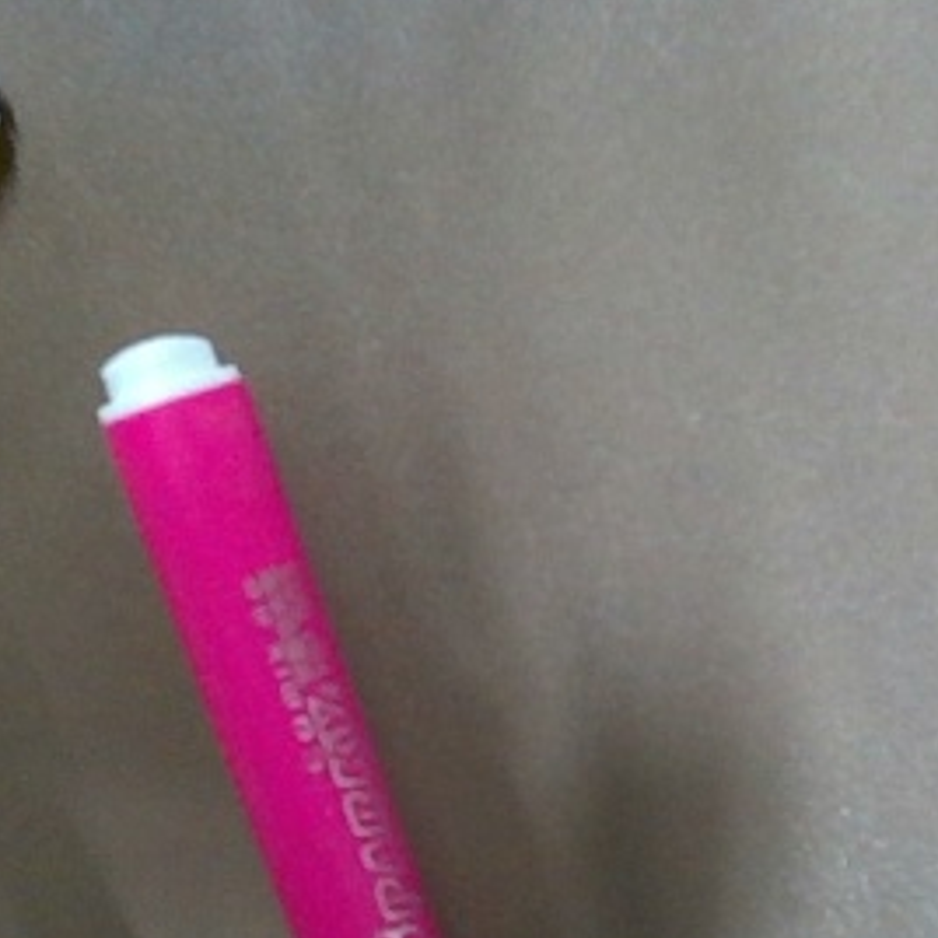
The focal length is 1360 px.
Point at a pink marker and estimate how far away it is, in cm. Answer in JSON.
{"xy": [183, 421], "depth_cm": 13.2}
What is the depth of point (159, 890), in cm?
15.1
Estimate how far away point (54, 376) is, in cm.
14.0
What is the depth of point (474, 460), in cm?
13.9
